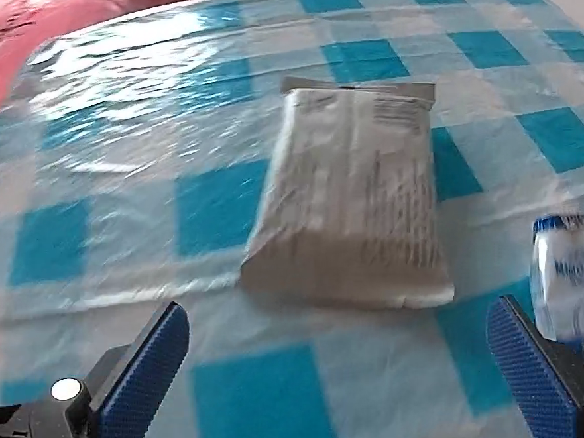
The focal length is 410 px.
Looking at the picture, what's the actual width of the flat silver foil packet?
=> About 85 millimetres.
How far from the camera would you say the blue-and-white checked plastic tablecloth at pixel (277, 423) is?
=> Approximately 146 millimetres.
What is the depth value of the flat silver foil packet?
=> Close to 191 millimetres.
